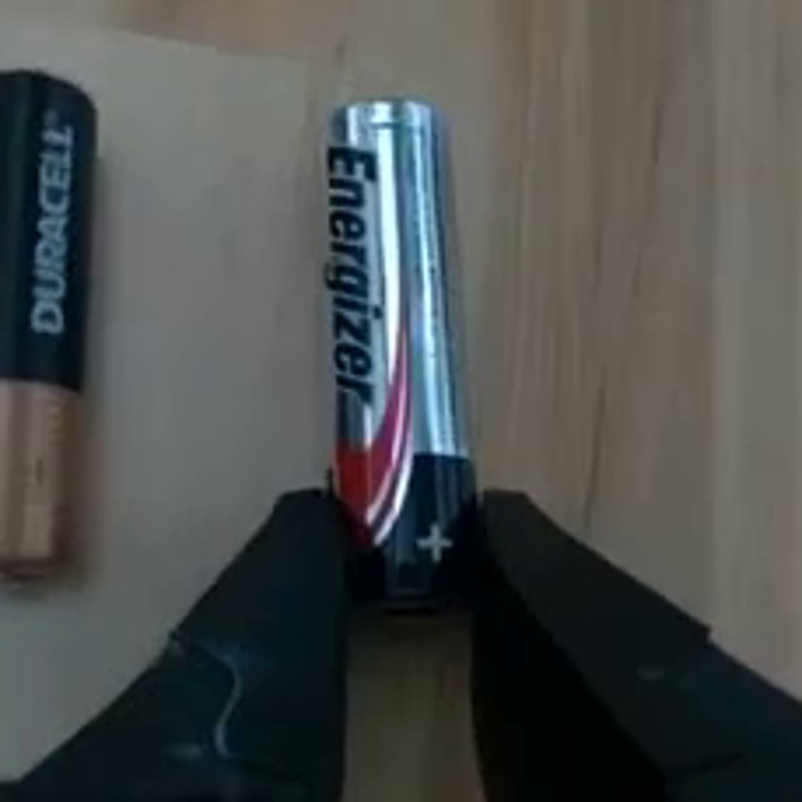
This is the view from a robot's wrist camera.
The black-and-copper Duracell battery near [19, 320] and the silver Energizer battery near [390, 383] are 3 centimetres apart.
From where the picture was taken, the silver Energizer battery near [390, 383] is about 11 centimetres away.
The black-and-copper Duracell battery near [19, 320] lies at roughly 11 centimetres from the camera.
